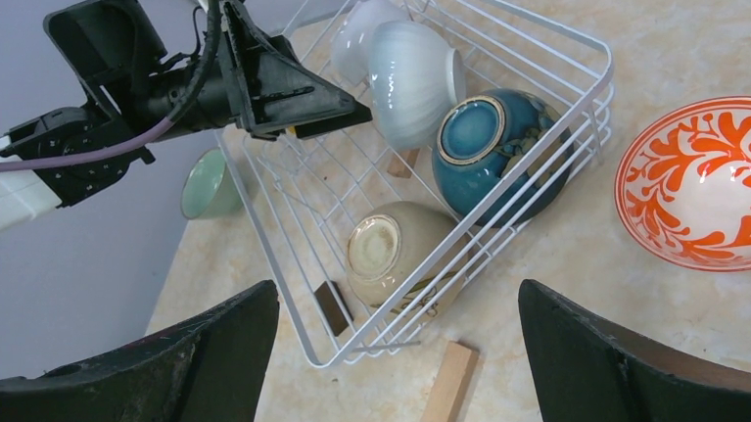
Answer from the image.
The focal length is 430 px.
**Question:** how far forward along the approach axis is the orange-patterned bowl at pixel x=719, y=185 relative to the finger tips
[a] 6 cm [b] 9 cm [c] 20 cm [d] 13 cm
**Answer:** d

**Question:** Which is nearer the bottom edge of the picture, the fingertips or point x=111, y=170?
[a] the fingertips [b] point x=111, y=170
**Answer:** a

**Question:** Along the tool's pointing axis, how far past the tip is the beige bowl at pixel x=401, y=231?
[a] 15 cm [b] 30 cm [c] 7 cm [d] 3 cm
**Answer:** a

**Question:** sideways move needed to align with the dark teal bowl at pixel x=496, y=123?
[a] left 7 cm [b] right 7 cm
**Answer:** b

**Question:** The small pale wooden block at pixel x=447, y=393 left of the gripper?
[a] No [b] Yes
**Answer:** a

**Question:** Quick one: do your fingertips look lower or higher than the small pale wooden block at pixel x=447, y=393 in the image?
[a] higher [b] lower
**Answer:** a

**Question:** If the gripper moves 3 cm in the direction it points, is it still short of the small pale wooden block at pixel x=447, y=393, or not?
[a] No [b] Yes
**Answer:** b

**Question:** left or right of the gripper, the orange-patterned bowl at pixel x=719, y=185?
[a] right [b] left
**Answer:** a

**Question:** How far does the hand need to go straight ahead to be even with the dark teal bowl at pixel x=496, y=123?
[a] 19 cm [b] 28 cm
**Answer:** a

